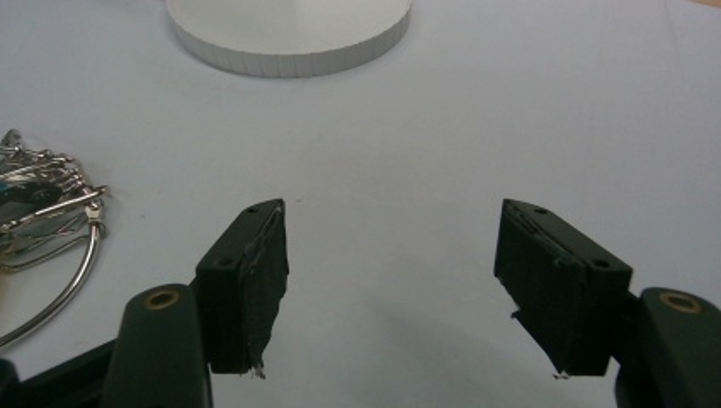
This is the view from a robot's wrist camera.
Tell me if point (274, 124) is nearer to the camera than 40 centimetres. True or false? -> True
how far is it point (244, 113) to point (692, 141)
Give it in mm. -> The distance is about 247 millimetres.
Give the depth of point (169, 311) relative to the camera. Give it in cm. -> The depth is 6.2 centimetres.
